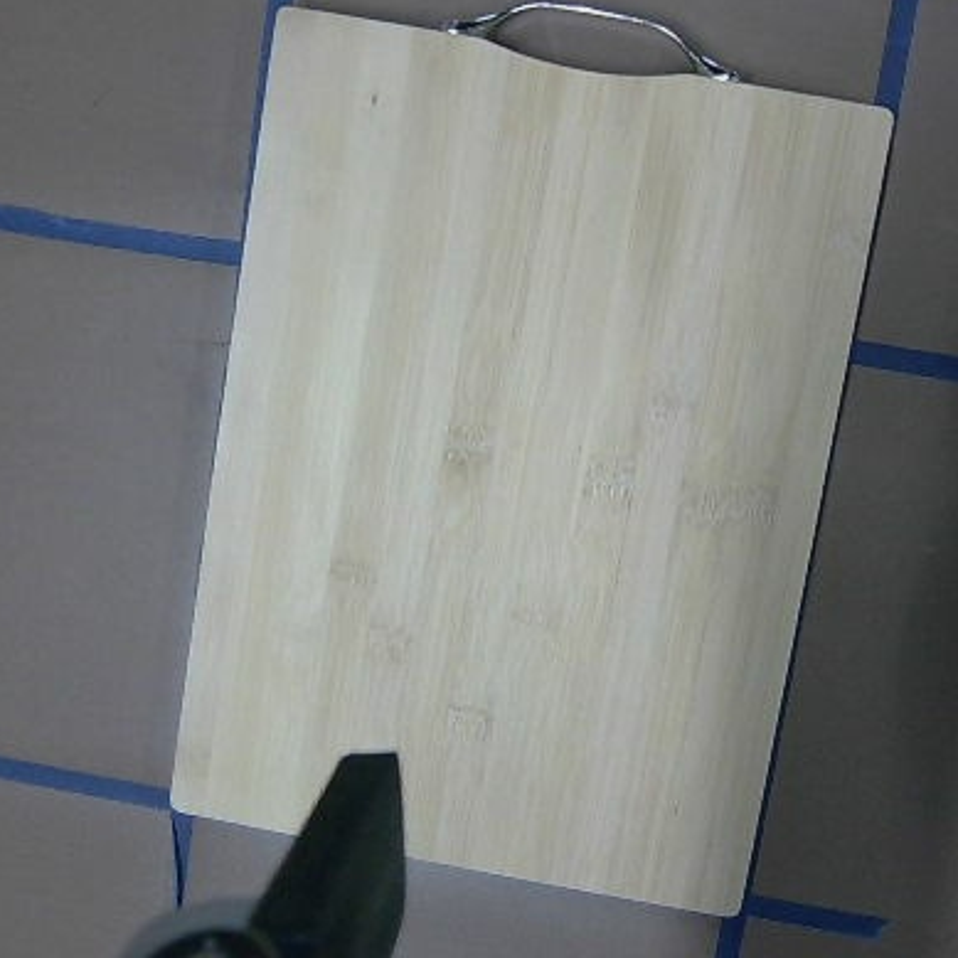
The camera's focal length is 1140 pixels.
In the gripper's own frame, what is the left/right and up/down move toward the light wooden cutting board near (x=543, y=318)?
left: 6 cm / up: 4 cm
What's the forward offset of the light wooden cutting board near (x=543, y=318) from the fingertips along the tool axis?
about 30 cm
